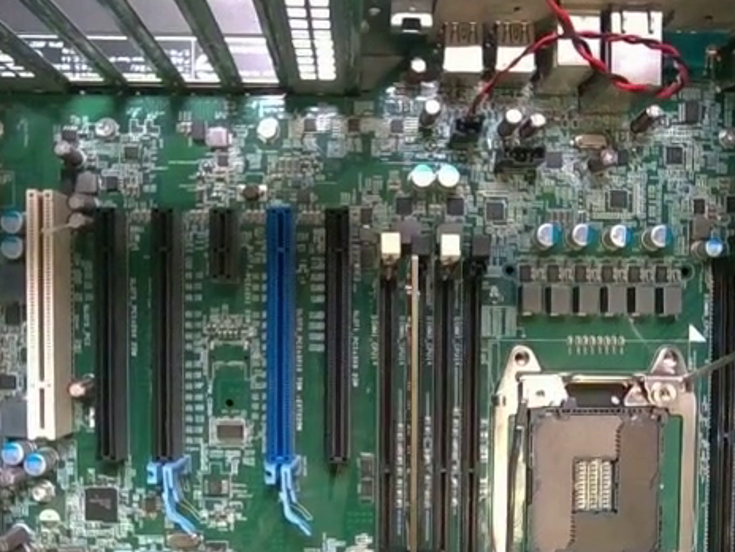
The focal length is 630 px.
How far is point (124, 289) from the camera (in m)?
0.226
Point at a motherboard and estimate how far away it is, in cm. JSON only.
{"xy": [224, 183], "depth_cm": 22.9}
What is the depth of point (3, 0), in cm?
17.0
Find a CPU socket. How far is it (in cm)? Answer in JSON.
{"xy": [593, 486], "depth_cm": 23.3}
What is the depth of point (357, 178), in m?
0.230
